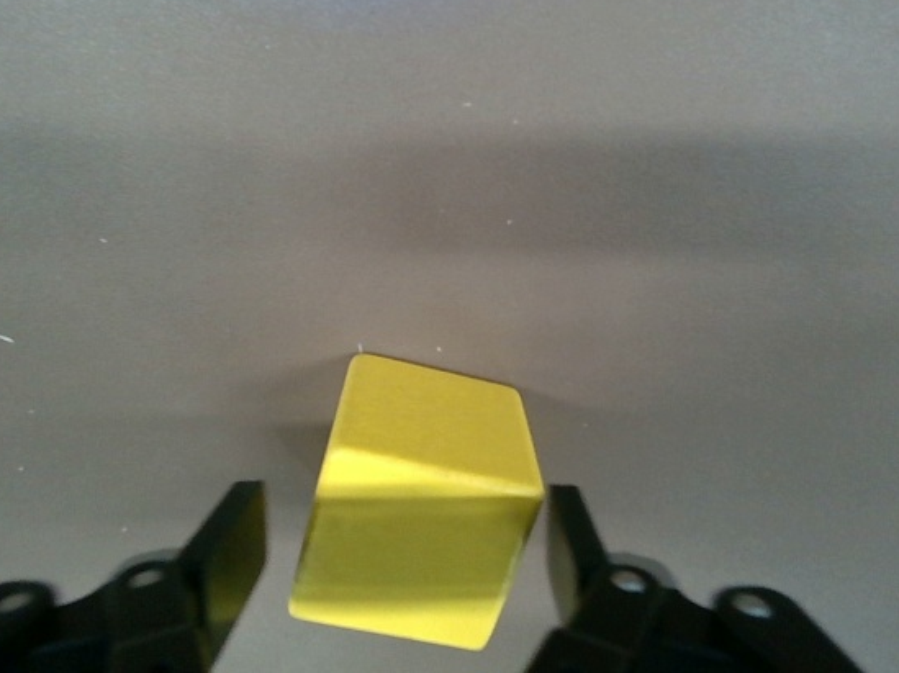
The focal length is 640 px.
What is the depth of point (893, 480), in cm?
20.5
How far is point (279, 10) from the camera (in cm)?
15.4
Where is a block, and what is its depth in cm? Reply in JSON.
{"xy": [428, 496], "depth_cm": 14.3}
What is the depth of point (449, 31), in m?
0.157
